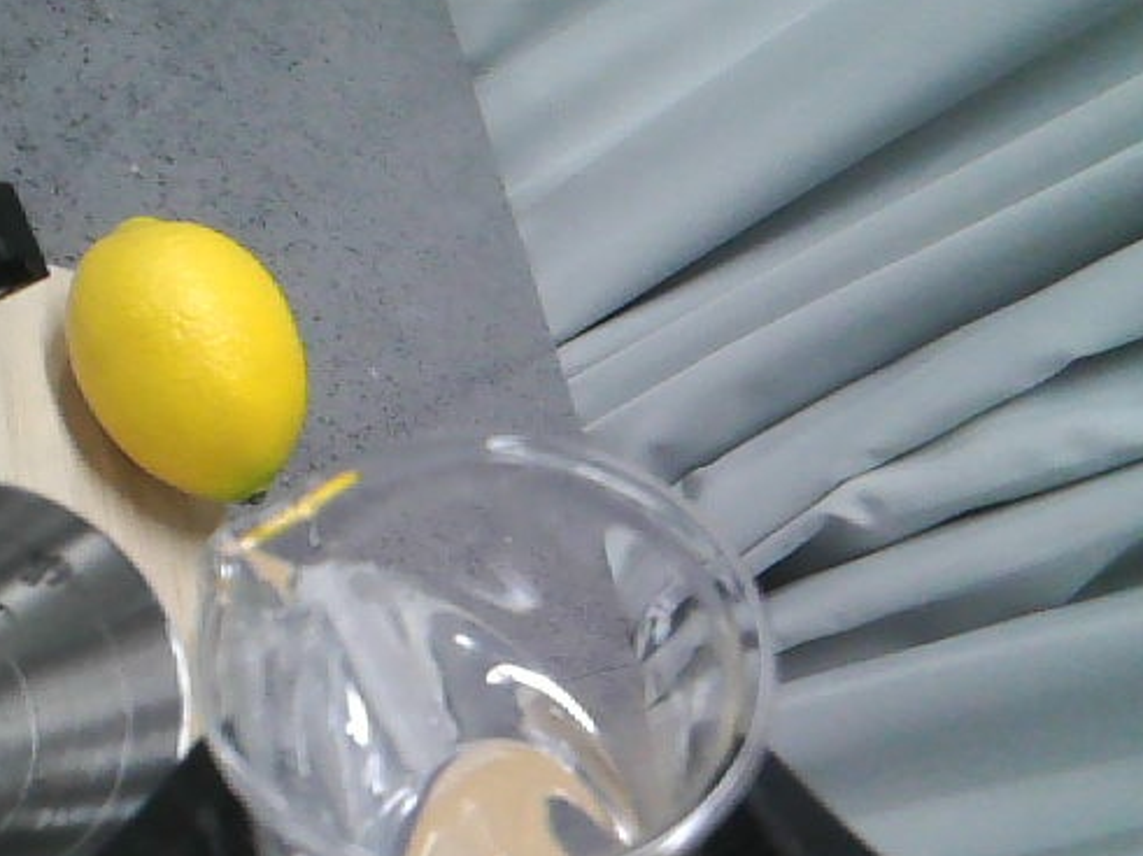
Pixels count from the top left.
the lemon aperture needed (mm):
79
